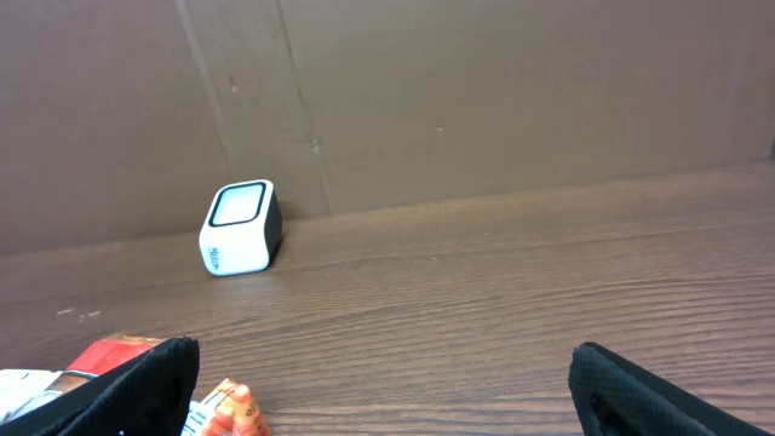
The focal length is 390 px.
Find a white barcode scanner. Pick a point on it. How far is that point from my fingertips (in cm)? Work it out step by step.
Where the fingertips would meet: pixel (383, 360), depth ≈ 9.5 cm
White barcode scanner: pixel (240, 234), depth ≈ 50.5 cm
Ahead = object depth - fingertip depth = 50.5 - 9.5 = 41.0 cm
Right of the fingertips ≈ -18.4 cm
Down from the fingertips ≈ -1.2 cm
Straight-line distance = √(ahead² + right² + down²) = √(41.0² + (-18.4)² + (-1.2)²) = 45.0 cm
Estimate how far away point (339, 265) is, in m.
0.502
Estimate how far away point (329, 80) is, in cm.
57.2
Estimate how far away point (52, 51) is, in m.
0.582
